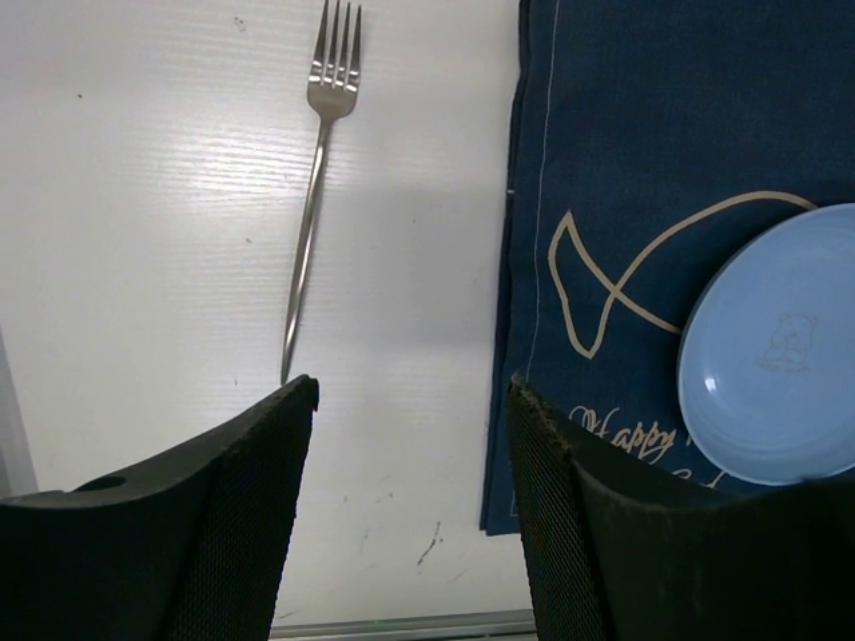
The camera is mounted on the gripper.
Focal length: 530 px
How far off are the gripper fingertips from the fork? Measure in centimetres. Reply in plain English.

Around 21.1 centimeters to the fork.

Estimate how far the plate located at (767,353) sits to the left or right of the gripper tips. Measure in centimetres. Reply in plain English.

24.4 centimeters right, more or less.

In this image, how far are the gripper's fingertips from the blue placemat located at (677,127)? Measure in centimetres. Reply in plain English.

26.4 centimeters away.

How far forward of the tool tip is the plate, along the tool axis? Measure in centimetres. Reply in plain English.

That'd be 13.8 centimeters.

